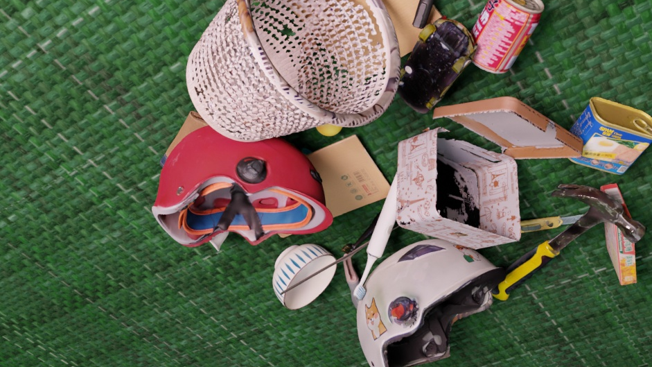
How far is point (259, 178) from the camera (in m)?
0.804
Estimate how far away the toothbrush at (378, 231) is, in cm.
100.0
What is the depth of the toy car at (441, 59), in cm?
82.1
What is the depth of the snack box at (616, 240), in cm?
100.2
